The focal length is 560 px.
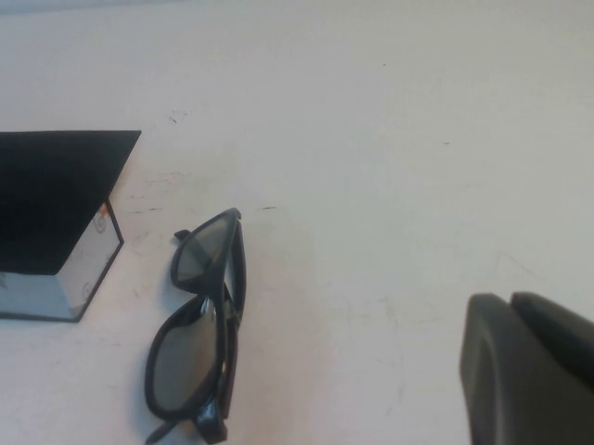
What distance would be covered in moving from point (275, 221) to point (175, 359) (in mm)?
122

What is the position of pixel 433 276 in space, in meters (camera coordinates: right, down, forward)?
(0.082, 0.027, 0.318)

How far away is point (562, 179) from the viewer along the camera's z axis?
1.247 ft

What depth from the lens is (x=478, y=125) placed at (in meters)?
0.438

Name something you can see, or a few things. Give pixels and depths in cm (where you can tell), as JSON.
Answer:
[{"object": "glasses", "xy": [200, 255]}, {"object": "case", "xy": [55, 195], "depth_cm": 33.2}]

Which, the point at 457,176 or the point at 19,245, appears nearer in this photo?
the point at 19,245

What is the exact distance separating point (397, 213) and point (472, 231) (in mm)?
47

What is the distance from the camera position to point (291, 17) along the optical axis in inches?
25.03

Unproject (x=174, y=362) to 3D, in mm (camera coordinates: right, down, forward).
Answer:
(-56, 65, 275)

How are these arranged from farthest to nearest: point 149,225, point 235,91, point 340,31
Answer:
point 340,31, point 235,91, point 149,225

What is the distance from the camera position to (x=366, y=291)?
1.024 feet

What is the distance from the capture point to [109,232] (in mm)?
340

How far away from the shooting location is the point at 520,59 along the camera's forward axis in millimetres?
523

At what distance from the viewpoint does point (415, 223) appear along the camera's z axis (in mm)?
354

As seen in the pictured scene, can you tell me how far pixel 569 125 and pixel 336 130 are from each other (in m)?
0.177

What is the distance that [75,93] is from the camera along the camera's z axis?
0.518 m

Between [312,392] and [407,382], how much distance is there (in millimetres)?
46
